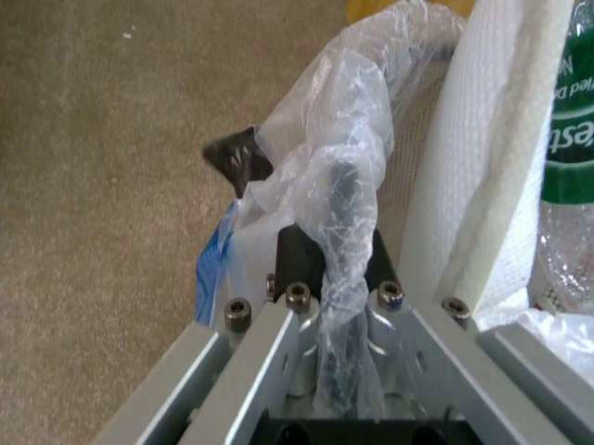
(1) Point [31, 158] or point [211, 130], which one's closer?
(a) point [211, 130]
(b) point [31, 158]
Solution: (b)
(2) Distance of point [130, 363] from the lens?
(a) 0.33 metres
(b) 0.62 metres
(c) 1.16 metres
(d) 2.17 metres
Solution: (a)
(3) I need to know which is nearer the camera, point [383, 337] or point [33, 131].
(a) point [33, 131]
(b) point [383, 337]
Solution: (b)
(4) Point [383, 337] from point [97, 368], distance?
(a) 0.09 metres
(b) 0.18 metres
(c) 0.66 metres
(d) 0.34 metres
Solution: (d)
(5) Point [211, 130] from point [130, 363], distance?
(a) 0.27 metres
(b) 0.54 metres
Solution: (a)
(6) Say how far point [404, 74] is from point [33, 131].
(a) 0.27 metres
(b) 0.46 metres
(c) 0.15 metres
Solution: (b)
